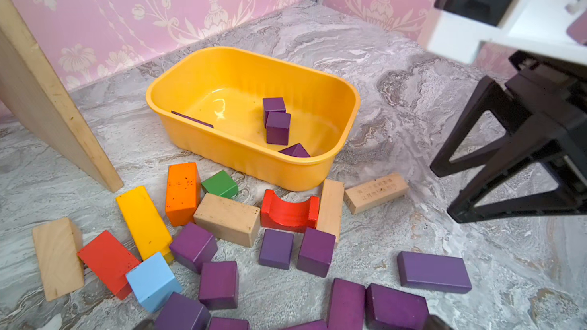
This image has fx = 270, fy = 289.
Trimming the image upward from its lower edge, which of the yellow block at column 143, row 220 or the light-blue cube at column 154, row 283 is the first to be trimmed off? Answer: The light-blue cube
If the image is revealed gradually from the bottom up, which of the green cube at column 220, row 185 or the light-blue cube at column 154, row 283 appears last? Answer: The green cube
